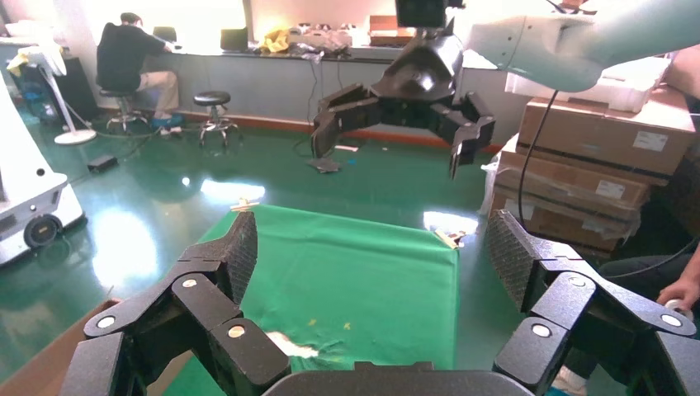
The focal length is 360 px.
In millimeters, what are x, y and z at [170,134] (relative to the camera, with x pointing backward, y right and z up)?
(-3809, -1924, 721)

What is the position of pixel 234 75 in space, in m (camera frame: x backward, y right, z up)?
(-3.798, -1.242, 1.349)

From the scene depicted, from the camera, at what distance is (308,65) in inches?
140.22

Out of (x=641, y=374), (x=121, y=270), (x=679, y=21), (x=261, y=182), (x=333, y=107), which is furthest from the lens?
(x=261, y=182)

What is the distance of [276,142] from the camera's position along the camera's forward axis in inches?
142.58

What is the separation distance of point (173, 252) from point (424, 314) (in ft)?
6.195

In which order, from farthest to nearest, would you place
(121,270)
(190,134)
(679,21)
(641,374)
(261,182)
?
(190,134), (261,182), (121,270), (679,21), (641,374)

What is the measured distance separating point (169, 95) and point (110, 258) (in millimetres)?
2533

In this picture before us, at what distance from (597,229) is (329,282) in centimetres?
190.2

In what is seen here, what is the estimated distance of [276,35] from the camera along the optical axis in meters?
3.620

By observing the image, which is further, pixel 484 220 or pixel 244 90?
pixel 244 90

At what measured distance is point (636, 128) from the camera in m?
1.755

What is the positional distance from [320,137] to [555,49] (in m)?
0.445

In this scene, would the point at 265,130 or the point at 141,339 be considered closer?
the point at 141,339

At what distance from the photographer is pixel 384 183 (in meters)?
2.847

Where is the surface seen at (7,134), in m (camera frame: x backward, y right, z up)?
(-2.069, -1.996, 0.393)

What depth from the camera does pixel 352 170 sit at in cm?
306.2

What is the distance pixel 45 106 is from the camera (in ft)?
12.845

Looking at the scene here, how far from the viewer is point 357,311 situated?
0.690 meters

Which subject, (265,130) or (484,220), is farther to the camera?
(265,130)

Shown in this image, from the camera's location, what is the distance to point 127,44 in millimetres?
3549

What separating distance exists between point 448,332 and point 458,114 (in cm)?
46.4

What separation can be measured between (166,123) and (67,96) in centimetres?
112.8
